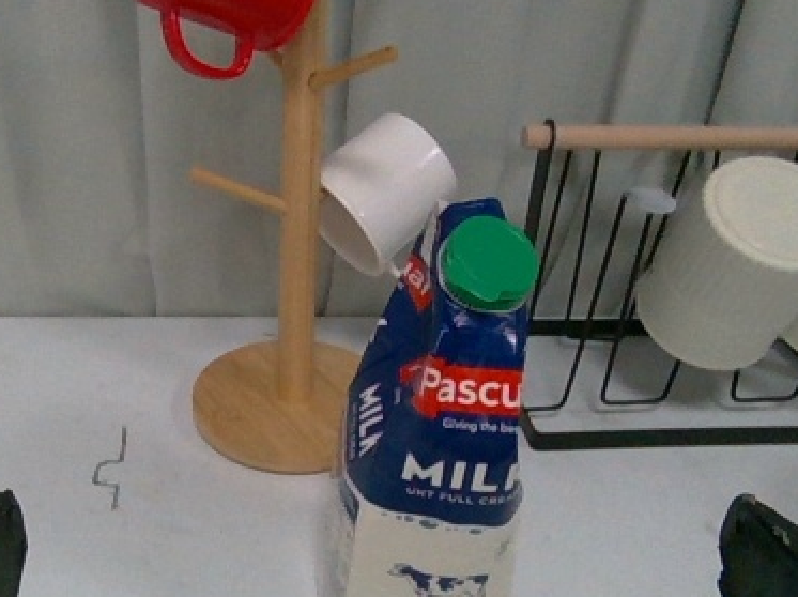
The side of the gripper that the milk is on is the right.
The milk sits 11 inches from the camera.
